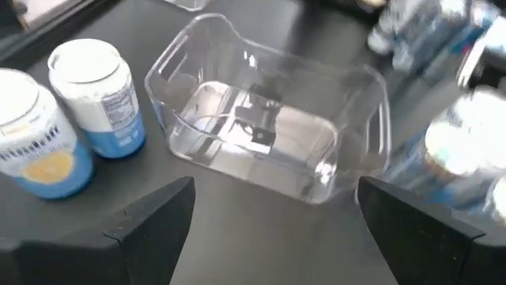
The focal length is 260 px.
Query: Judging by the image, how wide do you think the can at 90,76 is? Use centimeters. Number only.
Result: 6
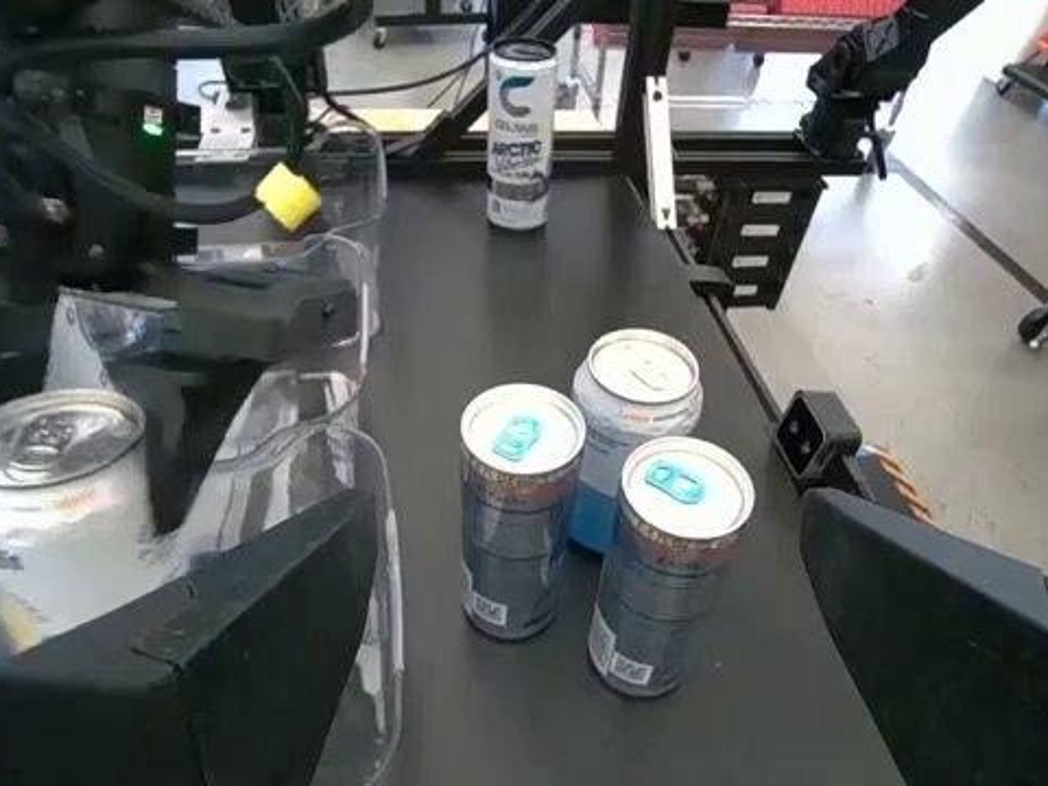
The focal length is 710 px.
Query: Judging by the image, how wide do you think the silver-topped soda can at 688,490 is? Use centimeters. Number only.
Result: 4
